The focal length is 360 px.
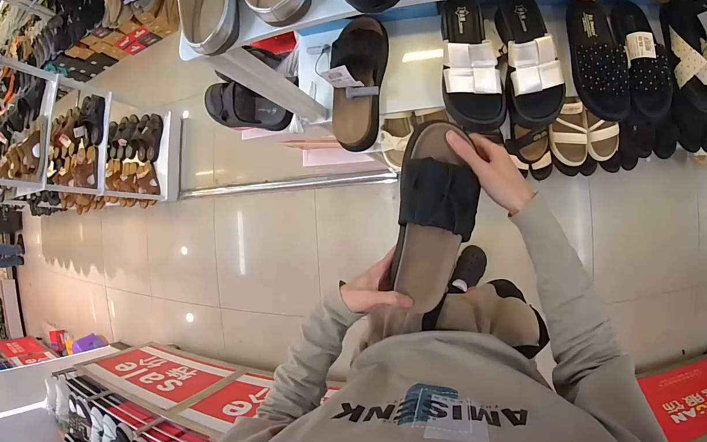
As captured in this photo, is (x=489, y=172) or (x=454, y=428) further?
(x=489, y=172)

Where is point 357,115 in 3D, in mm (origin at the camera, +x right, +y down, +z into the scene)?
(7, -176, 581)

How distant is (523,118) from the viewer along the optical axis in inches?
19.89

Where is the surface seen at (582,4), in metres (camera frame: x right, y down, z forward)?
(0.410, -0.379, 0.452)

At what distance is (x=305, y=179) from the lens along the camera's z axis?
1.615 meters

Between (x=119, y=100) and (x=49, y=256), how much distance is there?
197.9 cm

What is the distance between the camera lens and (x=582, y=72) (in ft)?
1.507

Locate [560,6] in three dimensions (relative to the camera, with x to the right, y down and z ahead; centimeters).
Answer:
(38.2, -38.9, 49.0)

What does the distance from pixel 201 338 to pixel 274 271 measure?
665 millimetres

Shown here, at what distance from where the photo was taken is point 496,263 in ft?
4.407

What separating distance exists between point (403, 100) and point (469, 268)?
2.981 feet

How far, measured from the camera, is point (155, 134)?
67.90 inches

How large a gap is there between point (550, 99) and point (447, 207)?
289 mm

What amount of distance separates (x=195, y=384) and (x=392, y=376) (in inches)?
51.68

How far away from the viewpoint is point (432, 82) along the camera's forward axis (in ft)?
1.868

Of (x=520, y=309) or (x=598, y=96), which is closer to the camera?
(x=598, y=96)

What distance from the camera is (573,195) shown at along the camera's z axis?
4.068 feet

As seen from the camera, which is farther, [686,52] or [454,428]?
[686,52]

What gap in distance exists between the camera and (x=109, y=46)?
1.892 meters

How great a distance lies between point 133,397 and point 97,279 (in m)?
1.442

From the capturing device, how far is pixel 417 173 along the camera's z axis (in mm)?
385
